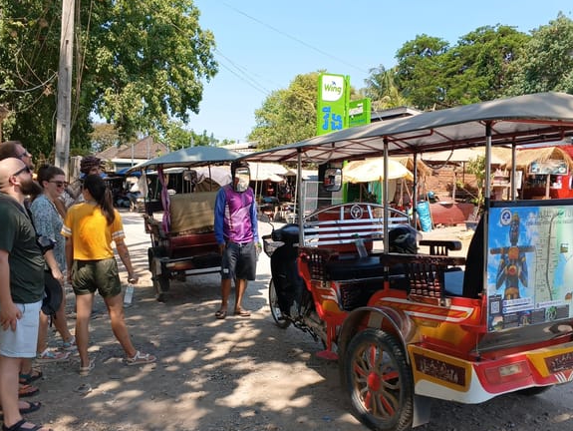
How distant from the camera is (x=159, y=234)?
863 cm

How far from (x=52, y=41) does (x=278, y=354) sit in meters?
17.1

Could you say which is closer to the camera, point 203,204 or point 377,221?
point 377,221

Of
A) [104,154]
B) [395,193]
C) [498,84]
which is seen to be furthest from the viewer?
[104,154]

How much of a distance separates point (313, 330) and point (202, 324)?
211 centimetres

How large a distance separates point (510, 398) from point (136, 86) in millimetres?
17344

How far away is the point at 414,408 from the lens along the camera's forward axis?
11.6ft

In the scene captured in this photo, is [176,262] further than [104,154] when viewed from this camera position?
No

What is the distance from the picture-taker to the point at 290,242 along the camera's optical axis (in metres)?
6.09

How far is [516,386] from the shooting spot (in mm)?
3301

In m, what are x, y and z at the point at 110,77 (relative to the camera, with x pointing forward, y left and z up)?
(19.67, 6.01, 4.68)

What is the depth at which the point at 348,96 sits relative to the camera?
16.6 metres

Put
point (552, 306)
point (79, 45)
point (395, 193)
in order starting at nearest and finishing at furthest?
point (552, 306) → point (79, 45) → point (395, 193)

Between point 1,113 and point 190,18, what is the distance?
9.55 m

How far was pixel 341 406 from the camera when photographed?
4.35 meters

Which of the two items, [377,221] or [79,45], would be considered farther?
[79,45]

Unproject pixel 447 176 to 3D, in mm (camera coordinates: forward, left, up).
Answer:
(25263, -7088, 1706)

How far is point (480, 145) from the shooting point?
4766mm

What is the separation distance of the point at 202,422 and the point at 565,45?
29131 mm

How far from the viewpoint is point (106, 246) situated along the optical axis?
497 cm

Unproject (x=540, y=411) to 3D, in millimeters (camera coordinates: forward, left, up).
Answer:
(4183, -1889, -1457)

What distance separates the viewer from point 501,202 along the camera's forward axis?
3247mm

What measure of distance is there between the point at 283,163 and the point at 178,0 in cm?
1880
